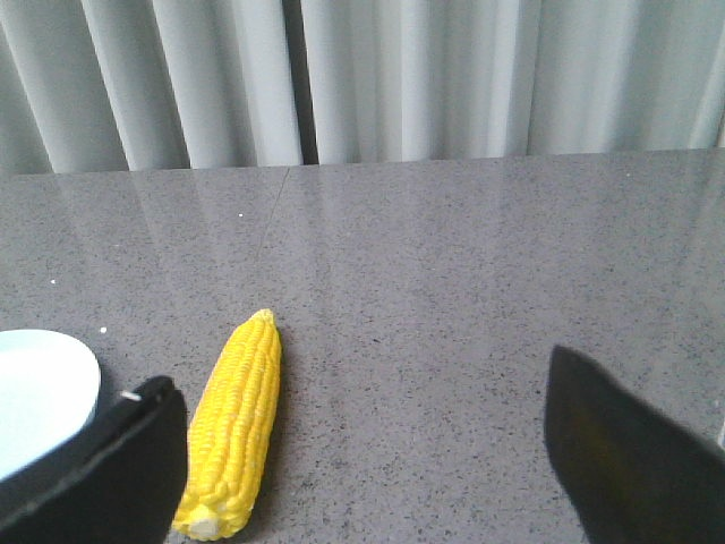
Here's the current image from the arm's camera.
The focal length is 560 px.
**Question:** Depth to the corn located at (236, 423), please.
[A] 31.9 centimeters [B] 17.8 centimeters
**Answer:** A

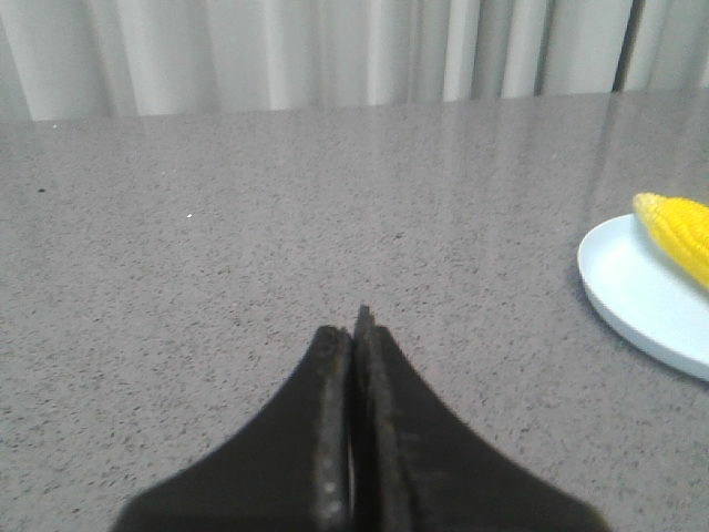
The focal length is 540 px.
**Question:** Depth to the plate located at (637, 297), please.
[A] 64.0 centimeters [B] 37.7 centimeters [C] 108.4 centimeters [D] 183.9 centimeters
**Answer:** B

